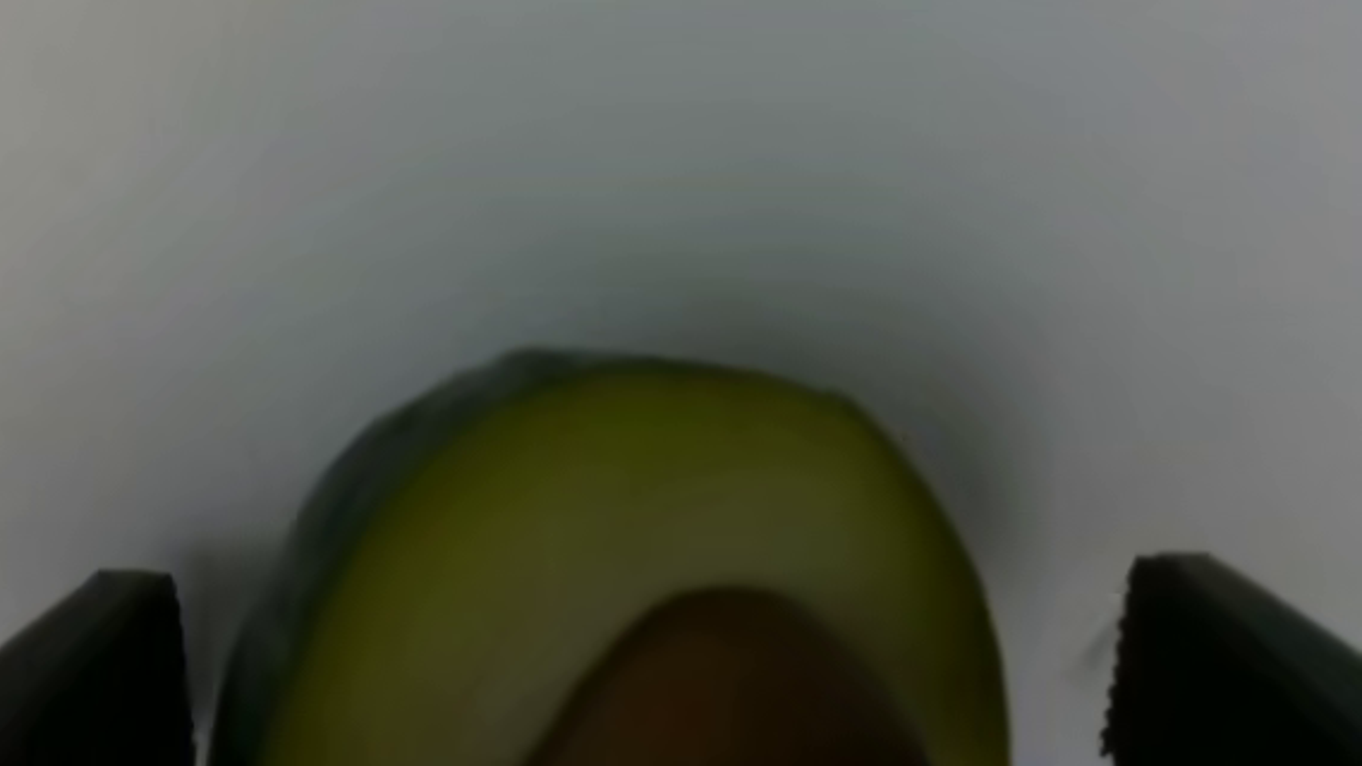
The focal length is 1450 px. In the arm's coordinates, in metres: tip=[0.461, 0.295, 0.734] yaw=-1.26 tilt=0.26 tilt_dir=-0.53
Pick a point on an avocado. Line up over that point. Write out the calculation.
Avocado: pixel (621, 563)
Where the gripper would land: (649, 612)
Gap right in the image ≈ -0.007 m
Gap up in the image ≈ 0.015 m
Image right, in the arm's axes = (cos(yaw), sin(yaw)) = (cos(-1.26), sin(-1.26)) = (0.306, -0.952)
Image up, in the arm's axes = (-sin(yaw), cos(yaw)) = (0.952, 0.306)
Move = gap right × image right + gap up × image up = -0.007 × (0.306, -0.952) + 0.015 × (0.952, 0.306) = (0.012, 0.011) m
Target = tip + move = (0.461, 0.295) + (0.012, 0.011) = (0.473, 0.306) m
Distance to move = √(0.012² + 0.011²) = 0.016 m
Already lined up (within 0.02 m)? 0.016 < 0.02, so yes
